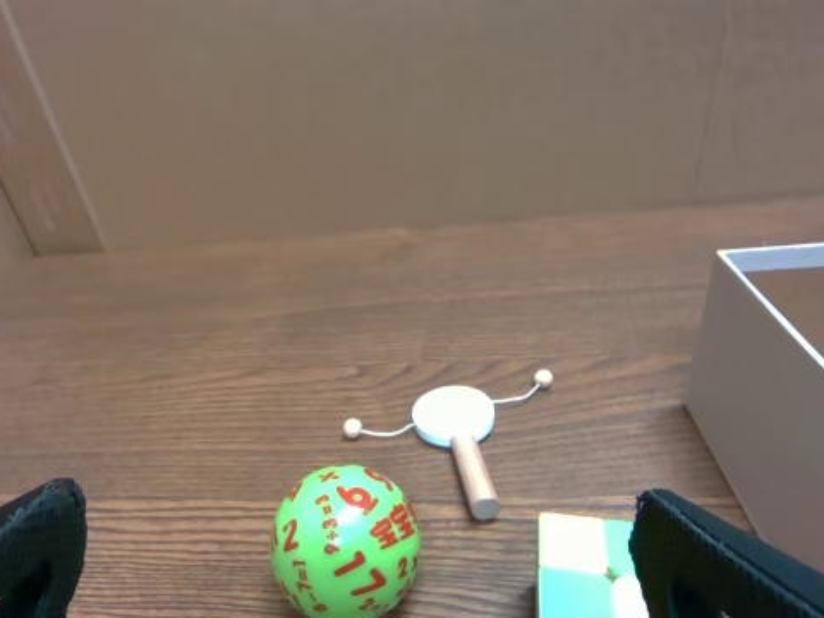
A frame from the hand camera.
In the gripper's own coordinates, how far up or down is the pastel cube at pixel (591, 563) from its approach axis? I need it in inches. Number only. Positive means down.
4.0

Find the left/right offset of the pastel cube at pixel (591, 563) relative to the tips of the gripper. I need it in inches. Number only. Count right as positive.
3.3

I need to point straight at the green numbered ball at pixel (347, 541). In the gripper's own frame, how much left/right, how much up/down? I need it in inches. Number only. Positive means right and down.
(-0.2, 4.1)

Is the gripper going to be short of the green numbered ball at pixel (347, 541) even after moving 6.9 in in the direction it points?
nope

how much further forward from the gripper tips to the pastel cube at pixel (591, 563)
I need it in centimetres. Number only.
7.2

